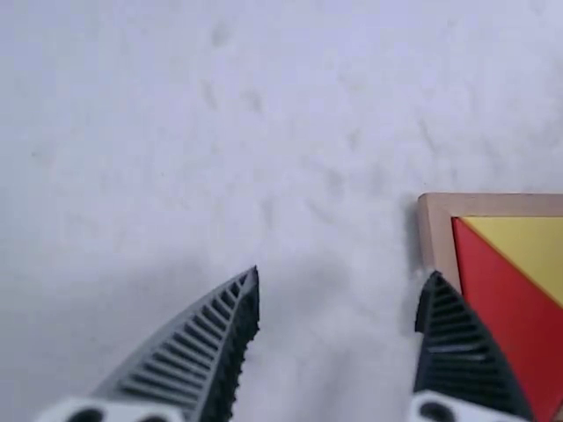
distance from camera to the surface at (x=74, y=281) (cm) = 13.3
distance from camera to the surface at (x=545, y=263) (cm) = 14.1
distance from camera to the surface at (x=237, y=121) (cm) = 15.2
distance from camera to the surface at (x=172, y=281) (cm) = 13.6
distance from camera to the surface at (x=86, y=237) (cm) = 13.7
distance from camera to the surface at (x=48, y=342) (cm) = 12.8
